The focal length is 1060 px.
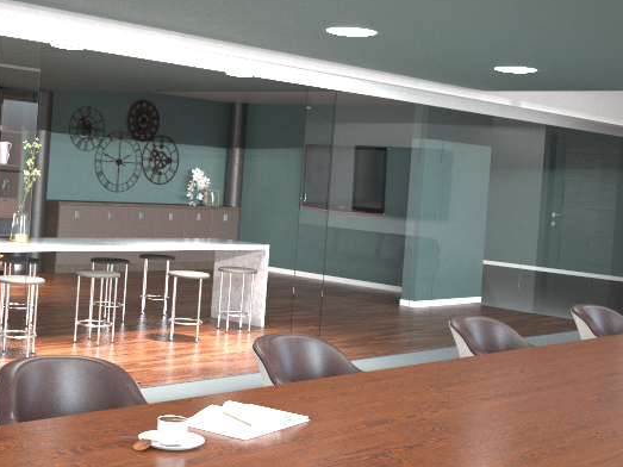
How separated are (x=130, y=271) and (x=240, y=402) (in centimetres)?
1011

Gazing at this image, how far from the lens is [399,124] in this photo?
291 inches

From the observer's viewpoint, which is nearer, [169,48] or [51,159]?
[169,48]

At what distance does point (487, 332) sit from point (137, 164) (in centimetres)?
913

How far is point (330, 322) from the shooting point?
23.0 ft

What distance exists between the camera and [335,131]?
270 inches

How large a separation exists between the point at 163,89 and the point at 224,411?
7.75 metres

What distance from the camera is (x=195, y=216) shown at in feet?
44.2

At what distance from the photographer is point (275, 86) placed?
874 centimetres

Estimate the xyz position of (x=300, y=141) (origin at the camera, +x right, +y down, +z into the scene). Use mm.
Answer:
(-142, -1204, 13736)

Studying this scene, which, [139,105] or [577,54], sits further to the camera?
[139,105]

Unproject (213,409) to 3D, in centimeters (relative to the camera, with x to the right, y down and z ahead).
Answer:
(-24, 42, 257)

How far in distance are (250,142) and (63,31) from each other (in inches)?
361

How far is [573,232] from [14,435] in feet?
25.7

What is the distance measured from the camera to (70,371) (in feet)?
9.65

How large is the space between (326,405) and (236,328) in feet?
19.8

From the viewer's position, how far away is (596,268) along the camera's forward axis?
9917 mm

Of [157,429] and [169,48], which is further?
[169,48]

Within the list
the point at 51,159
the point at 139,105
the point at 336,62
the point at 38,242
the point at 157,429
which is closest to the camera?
the point at 157,429

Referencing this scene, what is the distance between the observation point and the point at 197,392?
20.0ft

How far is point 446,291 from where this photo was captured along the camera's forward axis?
803cm

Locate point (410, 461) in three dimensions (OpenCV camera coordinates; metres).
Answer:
(0.21, 0.50, 2.36)

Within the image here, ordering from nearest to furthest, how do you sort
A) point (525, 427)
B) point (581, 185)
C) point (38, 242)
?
point (525, 427)
point (38, 242)
point (581, 185)
